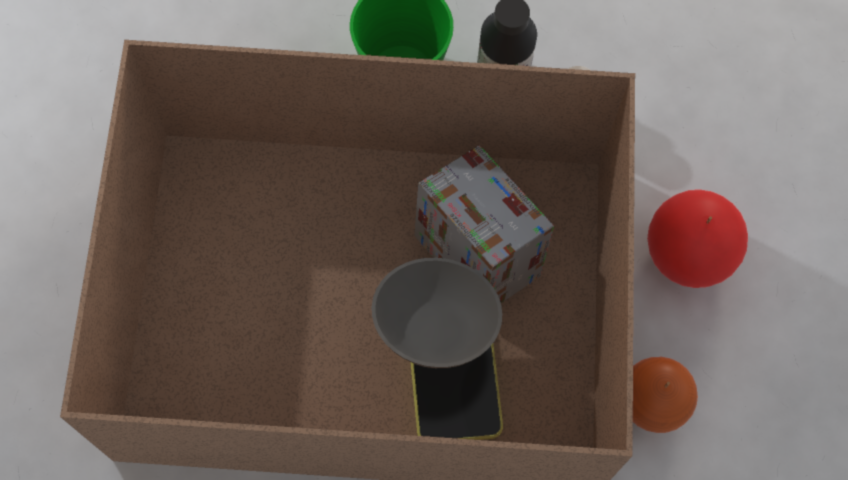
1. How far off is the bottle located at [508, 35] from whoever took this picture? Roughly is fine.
About 106cm
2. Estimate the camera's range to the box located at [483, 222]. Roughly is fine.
About 100cm
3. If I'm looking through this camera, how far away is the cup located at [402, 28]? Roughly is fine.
About 114cm
